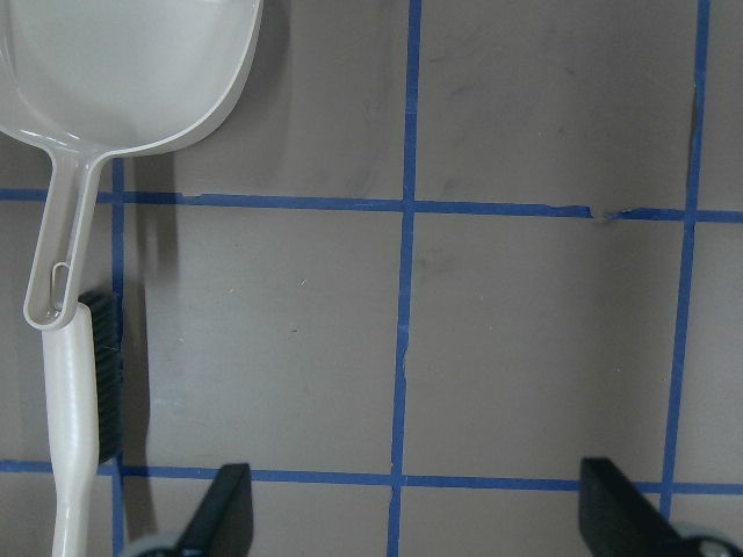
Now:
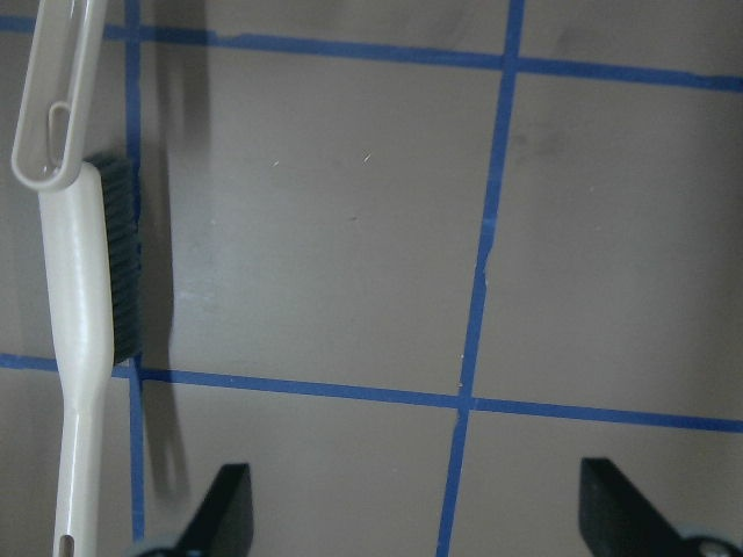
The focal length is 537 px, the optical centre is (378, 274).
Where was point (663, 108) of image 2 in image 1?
[530, 233]
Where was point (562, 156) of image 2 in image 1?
[456, 273]
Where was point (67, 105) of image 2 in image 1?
[67, 263]
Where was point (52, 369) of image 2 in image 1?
[47, 471]
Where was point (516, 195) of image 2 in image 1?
[423, 305]
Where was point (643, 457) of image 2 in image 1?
[555, 520]
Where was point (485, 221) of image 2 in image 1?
[401, 326]
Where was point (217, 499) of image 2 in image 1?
on the gripper
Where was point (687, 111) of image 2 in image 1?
[549, 234]
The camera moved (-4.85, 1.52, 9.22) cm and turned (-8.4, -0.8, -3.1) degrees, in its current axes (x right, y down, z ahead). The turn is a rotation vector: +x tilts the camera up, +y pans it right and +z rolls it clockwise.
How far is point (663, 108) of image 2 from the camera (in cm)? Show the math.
Same point in image 1: (530, 233)
Lens distortion: small
Corrected for the turn = (530, 233) rotated by (8.4, 0.8, 3.1) degrees = (546, 161)
Shift in x = 546 - 663 = -117 px
Pixels from centre = 546 - 378 = 168 px
Depth = (focal length × move right - pixels from centre × move ahead) / shift = (537 × (-4.85) - 168 × 9.22) / (-117) = (-2604.45 - 1548.96) / (-117) = -4153.41 / (-117) = 35.5 cm
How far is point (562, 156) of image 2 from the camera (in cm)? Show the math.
Same point in image 1: (456, 273)
Lens distortion: small
Corrected for the turn = (456, 273) rotated by (8.4, 0.8, 3.1) degrees = (467, 198)
Shift in x = 467 - 562 = -95 px
Pixels from centre = 467 - 378 = 89 px
Depth = (focal length × move right - pixels from centre × move ahead) / shift = (537 × (-4.85) - 89 × 9.22) / (-95) = (-2604.45 - 820.58) / (-95) = -3425.03 / (-95) = 36.1 cm
